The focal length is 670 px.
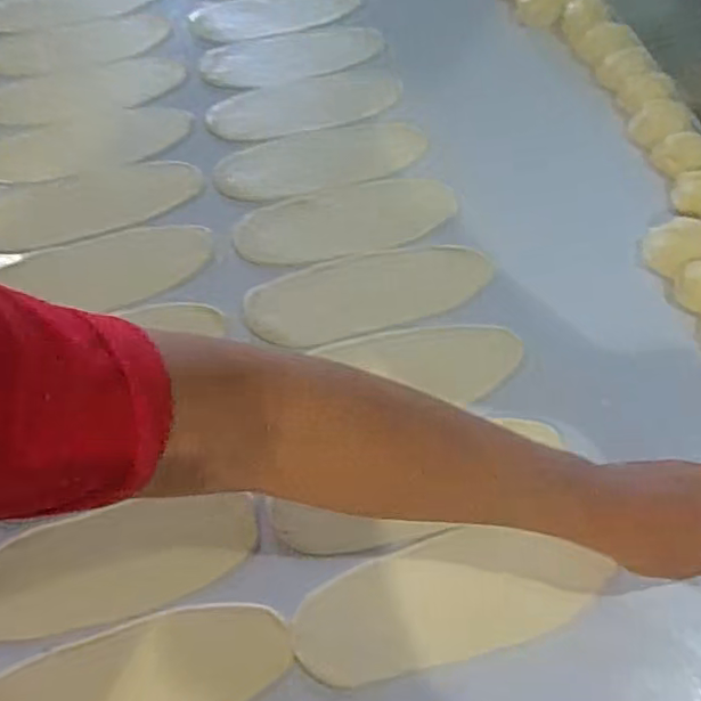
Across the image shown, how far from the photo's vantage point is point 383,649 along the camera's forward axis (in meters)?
0.492

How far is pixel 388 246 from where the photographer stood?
2.183ft

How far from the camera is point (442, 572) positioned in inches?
20.07

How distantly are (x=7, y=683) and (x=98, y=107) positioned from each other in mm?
610

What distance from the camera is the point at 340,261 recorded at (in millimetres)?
667

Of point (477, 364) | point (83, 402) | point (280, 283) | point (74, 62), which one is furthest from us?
point (74, 62)

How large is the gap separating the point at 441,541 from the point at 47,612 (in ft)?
0.973

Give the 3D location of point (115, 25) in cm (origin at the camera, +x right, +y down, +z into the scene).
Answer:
(-30.8, -43.3, 90.4)

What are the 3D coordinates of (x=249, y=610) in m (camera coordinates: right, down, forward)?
(-0.073, 0.191, 0.512)

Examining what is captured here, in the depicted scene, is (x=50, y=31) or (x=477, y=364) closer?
(x=477, y=364)

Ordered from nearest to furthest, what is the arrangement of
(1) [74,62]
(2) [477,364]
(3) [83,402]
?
1. (3) [83,402]
2. (2) [477,364]
3. (1) [74,62]

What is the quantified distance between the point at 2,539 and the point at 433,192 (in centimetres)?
49.3

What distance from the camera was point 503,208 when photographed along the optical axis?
780 mm

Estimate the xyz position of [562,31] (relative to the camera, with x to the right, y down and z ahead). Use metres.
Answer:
(0.264, -0.395, 0.797)

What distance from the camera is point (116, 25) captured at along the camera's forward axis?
0.905m

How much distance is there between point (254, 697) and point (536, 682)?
0.196 meters

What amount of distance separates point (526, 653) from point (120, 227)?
1.808 ft

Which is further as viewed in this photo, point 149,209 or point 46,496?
point 149,209

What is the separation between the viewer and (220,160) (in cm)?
75.1

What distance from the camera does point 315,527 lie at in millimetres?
537

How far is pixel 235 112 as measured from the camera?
0.789 meters

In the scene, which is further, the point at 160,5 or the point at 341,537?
the point at 160,5

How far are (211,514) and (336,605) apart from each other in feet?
0.401
